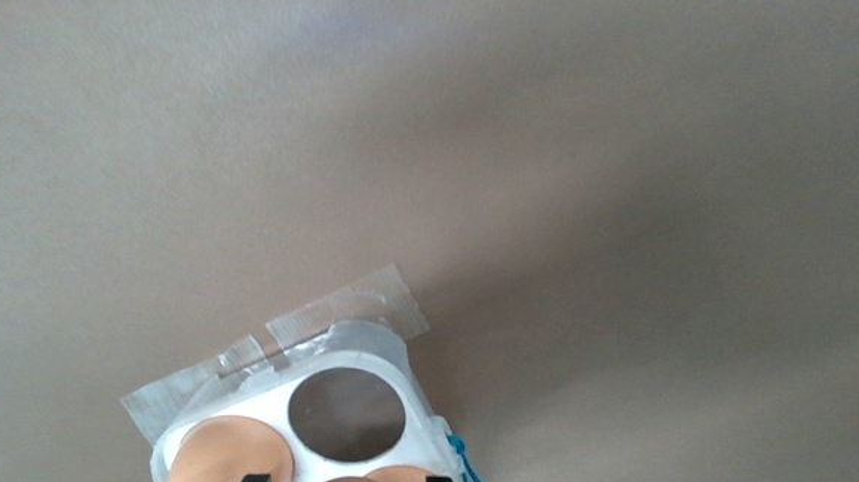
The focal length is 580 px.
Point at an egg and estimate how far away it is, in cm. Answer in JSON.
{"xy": [227, 448], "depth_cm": 18.8}
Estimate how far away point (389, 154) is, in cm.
19.8
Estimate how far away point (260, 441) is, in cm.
19.3
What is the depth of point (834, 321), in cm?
21.5
